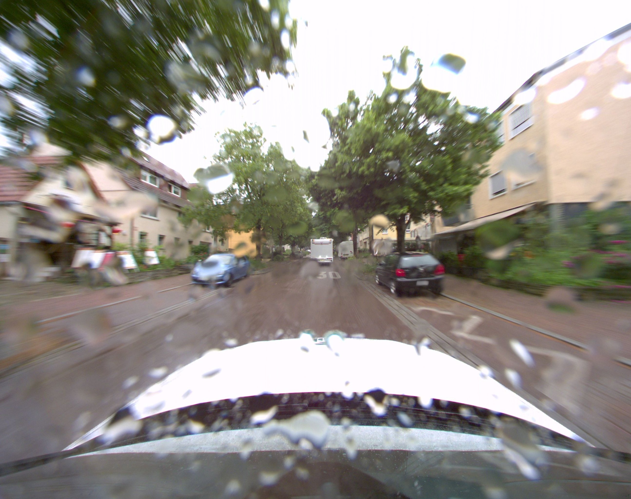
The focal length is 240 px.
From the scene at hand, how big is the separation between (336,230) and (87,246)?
28639mm

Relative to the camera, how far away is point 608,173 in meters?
10.5

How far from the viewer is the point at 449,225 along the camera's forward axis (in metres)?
19.0

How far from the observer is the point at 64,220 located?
11.5 m

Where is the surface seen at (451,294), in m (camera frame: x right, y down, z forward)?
(4.14, 1.44, 7.43)

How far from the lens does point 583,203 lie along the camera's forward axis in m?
10.6

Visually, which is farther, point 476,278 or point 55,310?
point 476,278

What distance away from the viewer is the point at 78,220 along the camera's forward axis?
34.7 feet

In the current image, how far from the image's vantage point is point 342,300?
724 cm

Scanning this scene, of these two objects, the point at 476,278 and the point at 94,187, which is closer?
the point at 476,278

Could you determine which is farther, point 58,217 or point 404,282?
point 58,217

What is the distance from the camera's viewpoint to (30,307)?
6.43 meters

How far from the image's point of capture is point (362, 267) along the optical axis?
49.6 feet

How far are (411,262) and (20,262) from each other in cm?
1542

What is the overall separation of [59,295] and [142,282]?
3.01 m

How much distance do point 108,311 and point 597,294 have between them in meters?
12.7

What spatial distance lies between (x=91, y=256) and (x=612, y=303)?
686 inches

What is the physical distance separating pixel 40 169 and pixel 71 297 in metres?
5.63

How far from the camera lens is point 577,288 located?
6152 mm

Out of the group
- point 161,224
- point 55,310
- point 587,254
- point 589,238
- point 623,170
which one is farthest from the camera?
point 161,224

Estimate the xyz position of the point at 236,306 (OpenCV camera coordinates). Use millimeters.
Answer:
(-2322, 1599, 6571)

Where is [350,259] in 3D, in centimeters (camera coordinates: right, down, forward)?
(297, 108, 2322)

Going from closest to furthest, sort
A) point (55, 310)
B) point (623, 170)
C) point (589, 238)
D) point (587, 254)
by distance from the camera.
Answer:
1. point (55, 310)
2. point (587, 254)
3. point (589, 238)
4. point (623, 170)
